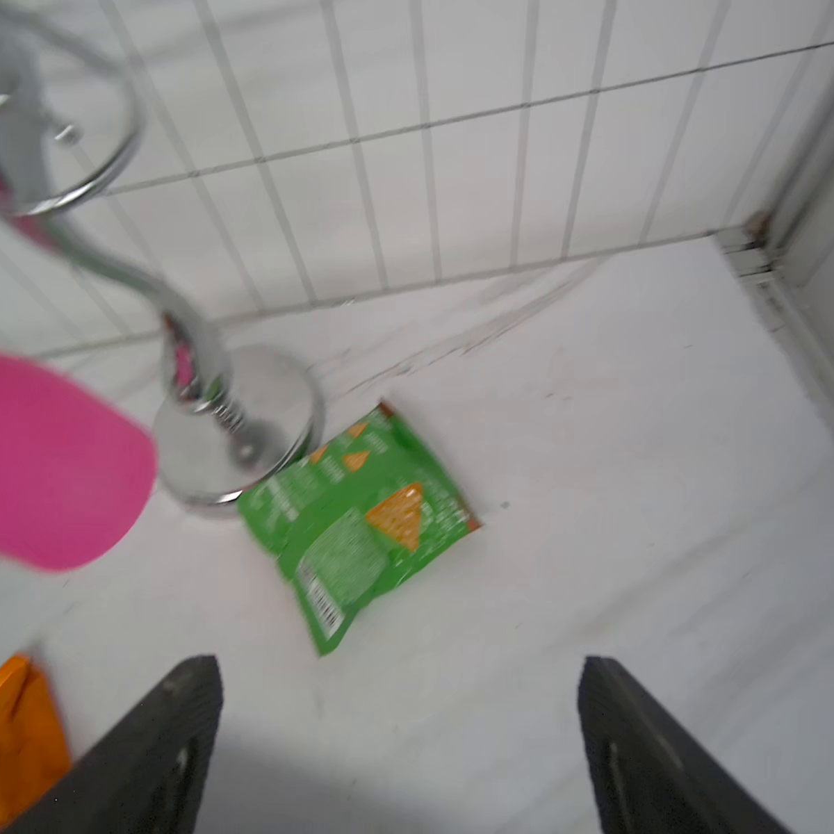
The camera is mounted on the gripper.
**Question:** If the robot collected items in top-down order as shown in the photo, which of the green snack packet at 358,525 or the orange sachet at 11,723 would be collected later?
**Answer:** the orange sachet

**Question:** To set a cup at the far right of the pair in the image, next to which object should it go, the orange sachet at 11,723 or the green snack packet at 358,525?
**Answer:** the green snack packet

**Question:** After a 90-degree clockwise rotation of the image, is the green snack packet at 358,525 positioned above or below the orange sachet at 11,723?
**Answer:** below

